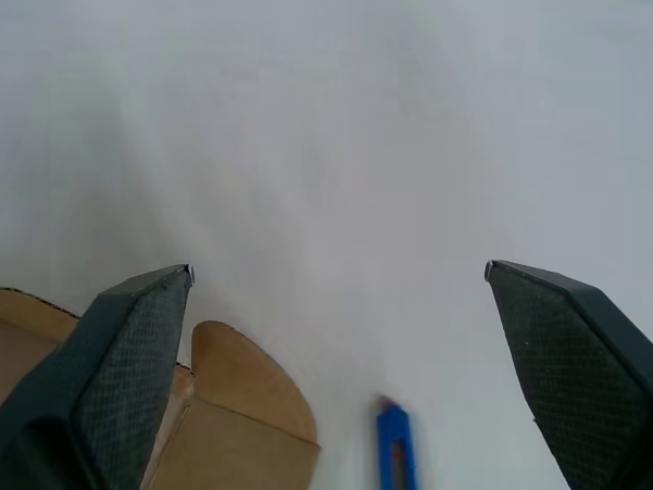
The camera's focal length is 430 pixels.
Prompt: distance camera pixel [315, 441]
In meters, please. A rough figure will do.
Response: Roughly 0.16 m.

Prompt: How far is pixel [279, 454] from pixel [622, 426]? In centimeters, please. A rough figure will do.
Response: Roughly 13 cm.

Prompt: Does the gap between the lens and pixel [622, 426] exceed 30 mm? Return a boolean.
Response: True

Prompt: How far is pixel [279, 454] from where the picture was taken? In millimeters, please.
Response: Roughly 161 mm.

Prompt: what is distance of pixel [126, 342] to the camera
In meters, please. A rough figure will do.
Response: Roughly 0.07 m.

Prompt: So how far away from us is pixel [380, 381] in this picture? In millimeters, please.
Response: Roughly 170 mm.

